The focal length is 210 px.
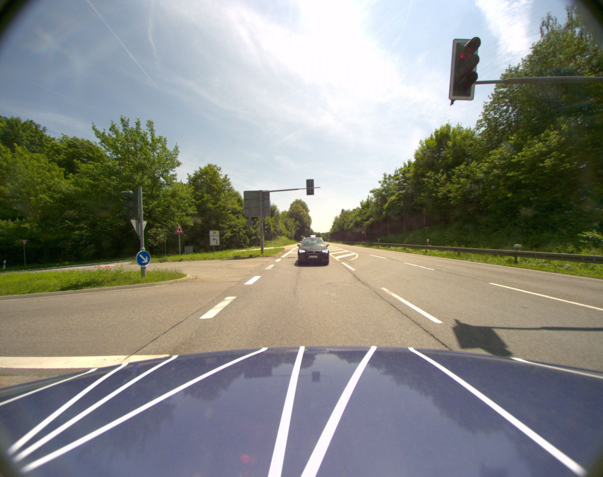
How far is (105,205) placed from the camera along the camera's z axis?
2244 cm

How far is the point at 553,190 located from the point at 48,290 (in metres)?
25.7

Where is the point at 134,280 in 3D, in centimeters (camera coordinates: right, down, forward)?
(-599, 141, 756)

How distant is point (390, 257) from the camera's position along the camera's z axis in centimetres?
1706

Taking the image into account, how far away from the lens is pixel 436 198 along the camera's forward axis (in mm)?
22914

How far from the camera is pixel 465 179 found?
64.6 ft

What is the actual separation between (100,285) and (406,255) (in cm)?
1979

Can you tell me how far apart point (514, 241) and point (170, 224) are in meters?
37.0

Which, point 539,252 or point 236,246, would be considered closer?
point 539,252

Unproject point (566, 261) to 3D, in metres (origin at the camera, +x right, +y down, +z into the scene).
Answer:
(11.15, 0.85, 8.96)

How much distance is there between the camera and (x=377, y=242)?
3723 cm

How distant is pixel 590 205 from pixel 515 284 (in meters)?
10.3

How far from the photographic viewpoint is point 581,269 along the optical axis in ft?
30.9

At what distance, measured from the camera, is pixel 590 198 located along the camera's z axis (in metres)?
12.0

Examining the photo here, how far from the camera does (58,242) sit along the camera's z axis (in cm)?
2768

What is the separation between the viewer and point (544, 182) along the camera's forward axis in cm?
1358

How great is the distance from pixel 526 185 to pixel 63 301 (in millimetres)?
25911

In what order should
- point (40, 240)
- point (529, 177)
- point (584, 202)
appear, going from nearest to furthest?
1. point (584, 202)
2. point (529, 177)
3. point (40, 240)

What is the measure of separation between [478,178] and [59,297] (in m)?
25.9

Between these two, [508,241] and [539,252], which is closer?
[539,252]

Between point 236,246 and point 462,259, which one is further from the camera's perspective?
point 236,246

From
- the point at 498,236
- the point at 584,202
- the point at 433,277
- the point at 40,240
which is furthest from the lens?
the point at 40,240

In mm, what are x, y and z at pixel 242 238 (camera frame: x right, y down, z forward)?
(-10566, -347, 37379)
